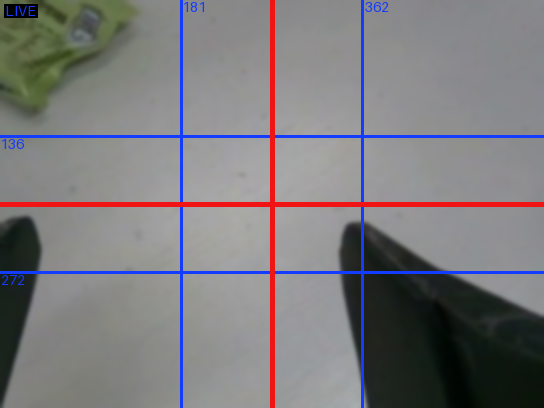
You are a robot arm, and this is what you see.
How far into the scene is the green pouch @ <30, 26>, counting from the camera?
13.1 inches.
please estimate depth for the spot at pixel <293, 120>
13.6 inches.
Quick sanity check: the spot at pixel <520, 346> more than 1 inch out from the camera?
Yes.
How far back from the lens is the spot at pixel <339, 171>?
13.5 inches.
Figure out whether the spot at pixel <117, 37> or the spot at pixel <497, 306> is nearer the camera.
The spot at pixel <497, 306>.
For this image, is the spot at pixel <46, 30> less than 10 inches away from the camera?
No.
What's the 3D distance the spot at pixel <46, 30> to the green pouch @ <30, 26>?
0.4 inches.
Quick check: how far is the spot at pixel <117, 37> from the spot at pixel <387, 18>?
6.6 inches.
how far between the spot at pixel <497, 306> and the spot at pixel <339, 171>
9.8 inches.
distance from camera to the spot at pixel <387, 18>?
14.6 inches.
